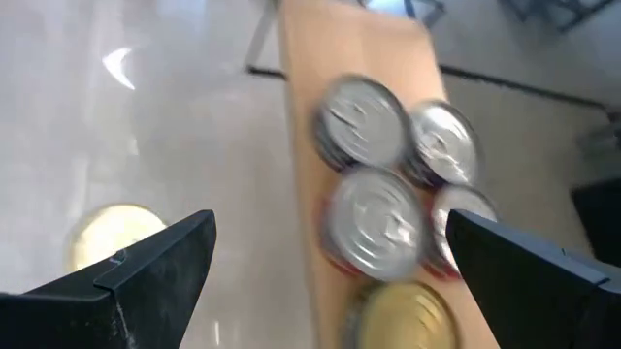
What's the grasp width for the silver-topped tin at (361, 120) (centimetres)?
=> The real-world width of the silver-topped tin at (361, 120) is close to 8.7 centimeters.
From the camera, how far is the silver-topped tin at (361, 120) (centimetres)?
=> By my estimate, the silver-topped tin at (361, 120) is 26.8 centimeters from the camera.
